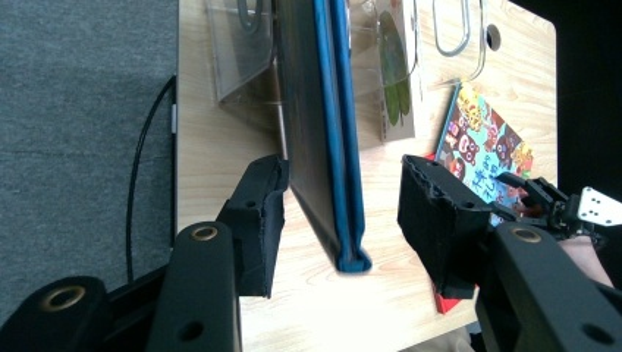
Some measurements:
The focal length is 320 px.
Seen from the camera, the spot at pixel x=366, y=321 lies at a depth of 43 cm.
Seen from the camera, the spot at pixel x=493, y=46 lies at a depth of 59 cm.
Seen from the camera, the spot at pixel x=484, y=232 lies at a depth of 7 cm.
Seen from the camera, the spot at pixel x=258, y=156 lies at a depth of 35 cm.
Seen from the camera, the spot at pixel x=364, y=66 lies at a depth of 37 cm.
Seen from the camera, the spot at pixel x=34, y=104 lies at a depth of 76 cm.
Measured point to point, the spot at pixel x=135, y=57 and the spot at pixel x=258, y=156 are 73 cm apart.
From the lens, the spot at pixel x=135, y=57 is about 87 cm away.
